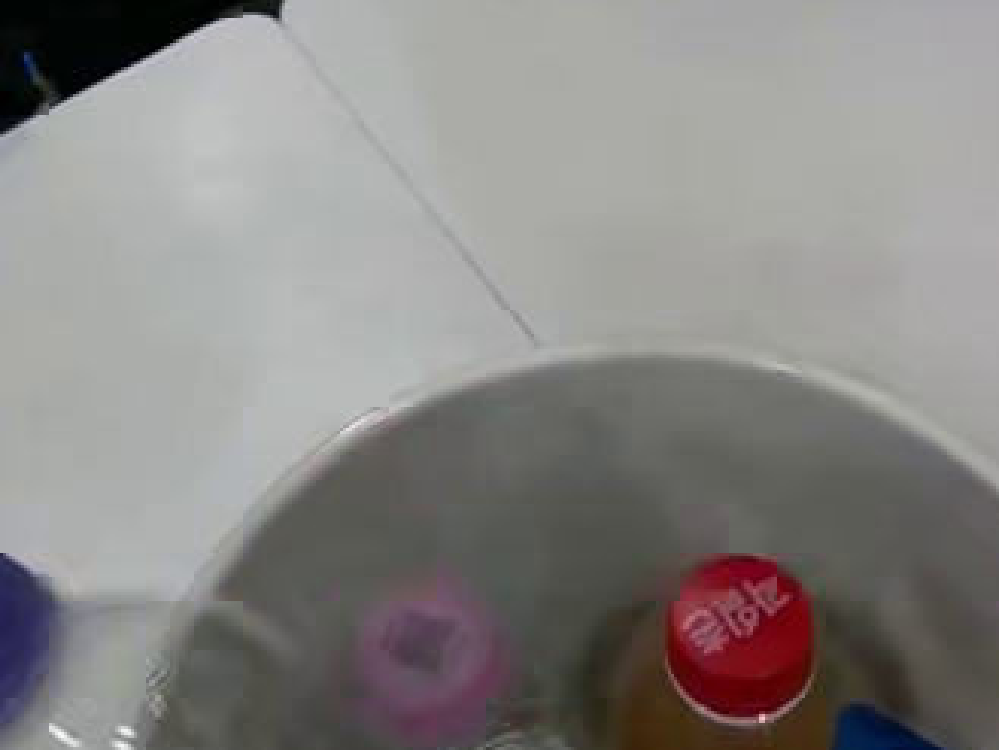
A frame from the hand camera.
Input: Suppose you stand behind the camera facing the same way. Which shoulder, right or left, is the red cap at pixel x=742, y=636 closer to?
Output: Right.
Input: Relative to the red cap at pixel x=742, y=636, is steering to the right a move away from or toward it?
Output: Toward.
